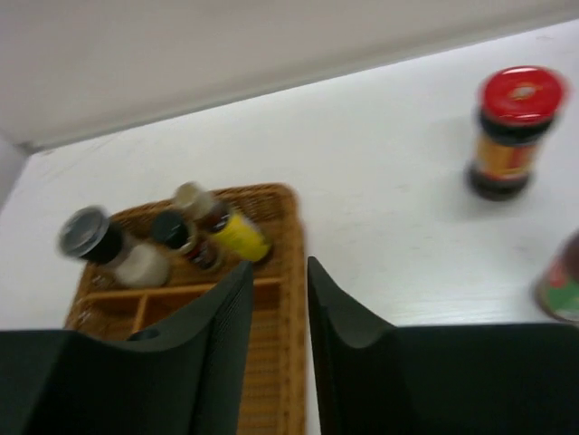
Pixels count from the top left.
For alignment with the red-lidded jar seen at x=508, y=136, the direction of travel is right.
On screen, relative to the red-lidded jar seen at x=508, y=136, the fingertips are lower.
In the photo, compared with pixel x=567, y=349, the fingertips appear higher.
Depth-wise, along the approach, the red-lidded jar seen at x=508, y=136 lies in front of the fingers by 18 cm.
